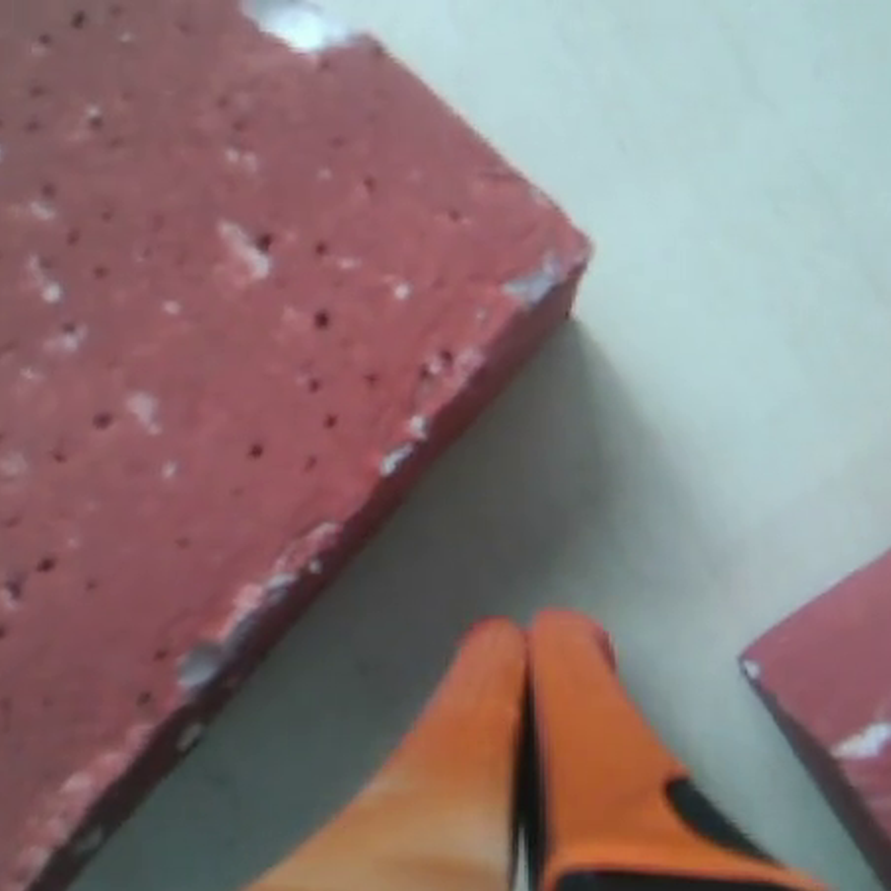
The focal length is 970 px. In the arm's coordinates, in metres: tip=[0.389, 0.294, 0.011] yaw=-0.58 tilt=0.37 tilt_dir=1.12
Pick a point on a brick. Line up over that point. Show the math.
Brick: pixel (227, 276)
Going straight down, the gripper lands at: (539, 645)
Error right in the image ≈ -0.030 m
Error up in the image ≈ 0.046 m
Image right, in the arm's axes = (cos(yaw), sin(yaw)) = (cos(-0.58), sin(-0.58)) = (0.836, -0.548)
Image up, in the arm's axes = (-sin(yaw), cos(yaw)) = (0.548, 0.836)
Move = error right × image right + error up × image up = -0.030 × (0.836, -0.548) + 0.046 × (0.548, 0.836) = (0.000, 0.055) m
Target = tip + move = (0.389, 0.294) + (0.000, 0.055) = (0.389, 0.349) m
Distance to move = √(0.000² + 0.055²) = 0.055 m
Already lined up (within 0.02 m)? 0.055 ≥ 0.02, so no
